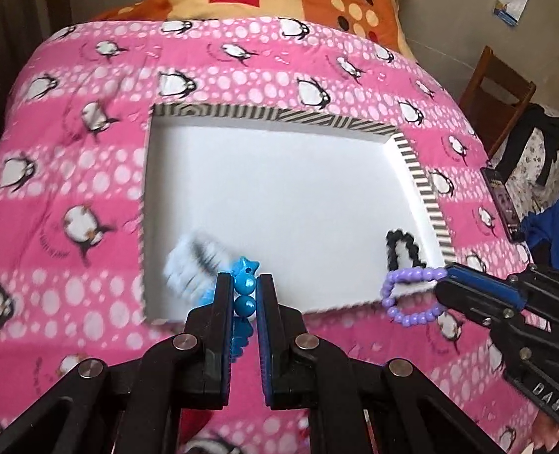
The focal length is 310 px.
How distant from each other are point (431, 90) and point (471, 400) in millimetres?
558

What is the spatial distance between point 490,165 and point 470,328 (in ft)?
1.254

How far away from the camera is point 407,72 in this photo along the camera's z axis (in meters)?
0.516

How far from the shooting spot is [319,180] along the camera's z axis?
1.128ft

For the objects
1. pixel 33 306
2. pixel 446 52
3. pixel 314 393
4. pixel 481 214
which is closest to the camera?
pixel 314 393

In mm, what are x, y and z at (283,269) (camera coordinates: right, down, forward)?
(4, 39, 282)

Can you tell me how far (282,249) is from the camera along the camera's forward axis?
0.290m

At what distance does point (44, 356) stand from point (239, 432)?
0.561ft

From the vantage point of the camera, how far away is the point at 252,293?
0.412ft

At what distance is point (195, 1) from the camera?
409 mm

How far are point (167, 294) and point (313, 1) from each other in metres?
0.544

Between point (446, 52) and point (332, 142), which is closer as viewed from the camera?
point (332, 142)

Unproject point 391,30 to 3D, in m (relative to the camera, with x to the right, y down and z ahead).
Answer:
(0.258, -0.415, 0.531)

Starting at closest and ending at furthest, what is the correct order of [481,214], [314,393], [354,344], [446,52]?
1. [314,393]
2. [354,344]
3. [481,214]
4. [446,52]

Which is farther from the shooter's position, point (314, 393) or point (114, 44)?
point (114, 44)

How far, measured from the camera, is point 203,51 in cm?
37.5

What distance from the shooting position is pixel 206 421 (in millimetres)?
201

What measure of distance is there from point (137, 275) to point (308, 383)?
0.210 metres

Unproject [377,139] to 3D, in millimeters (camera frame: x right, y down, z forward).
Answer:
(140, -121, 405)

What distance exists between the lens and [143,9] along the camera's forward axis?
1.382 ft

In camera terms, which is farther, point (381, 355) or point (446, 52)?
point (446, 52)

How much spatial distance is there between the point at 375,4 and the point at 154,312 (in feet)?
2.246

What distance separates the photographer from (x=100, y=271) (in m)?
0.226
